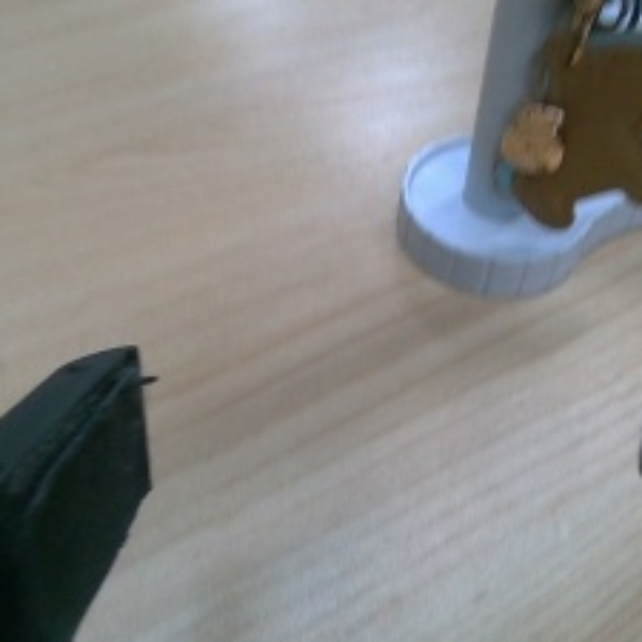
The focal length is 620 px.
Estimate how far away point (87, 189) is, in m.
0.21
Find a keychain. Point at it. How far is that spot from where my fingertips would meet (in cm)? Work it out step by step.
Where the fingertips would meet: at (384, 378), depth ~ 11.2 cm
Keychain: at (623, 84), depth ~ 13.8 cm
Forward = object depth - fingertip depth = 13.8 - 11.2 = 2.6 cm
Right of the fingertips ~ 5.6 cm
Down from the fingertips ~ -6.5 cm
Distance = sqrt(forward**2 + right**2 + down**2) = sqrt(2.6**2 + 5.6**2 + (-6.5)**2) = 9.0 cm
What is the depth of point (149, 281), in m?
0.19
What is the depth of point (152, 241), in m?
0.20
